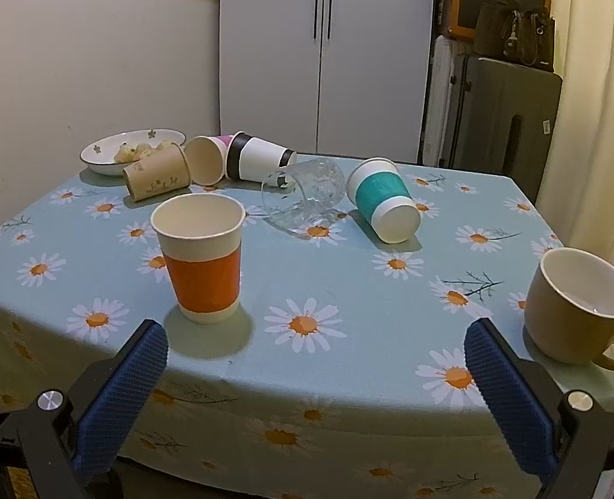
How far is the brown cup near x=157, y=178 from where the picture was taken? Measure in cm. 47.7 centimetres
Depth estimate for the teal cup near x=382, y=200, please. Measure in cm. 40.2 centimetres
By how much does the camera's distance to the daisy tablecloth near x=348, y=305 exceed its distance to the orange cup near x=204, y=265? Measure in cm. 6.5 centimetres
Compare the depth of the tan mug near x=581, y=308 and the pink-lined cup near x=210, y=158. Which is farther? the pink-lined cup
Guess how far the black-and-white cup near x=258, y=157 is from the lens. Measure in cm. 51.6 centimetres
